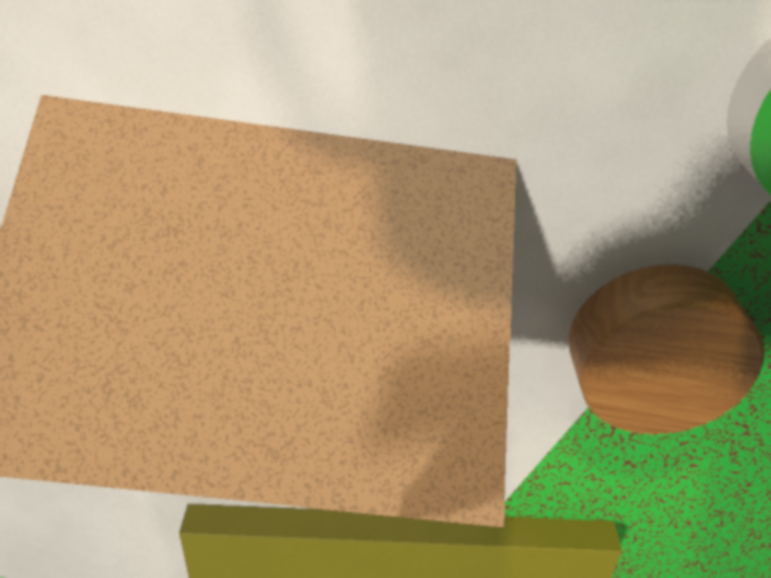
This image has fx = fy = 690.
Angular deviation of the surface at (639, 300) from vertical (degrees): 0
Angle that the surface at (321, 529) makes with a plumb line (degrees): 0
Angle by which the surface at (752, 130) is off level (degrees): 89
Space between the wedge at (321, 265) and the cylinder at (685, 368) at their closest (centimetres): 3
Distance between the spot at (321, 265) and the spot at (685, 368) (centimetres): 11
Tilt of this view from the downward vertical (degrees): 36
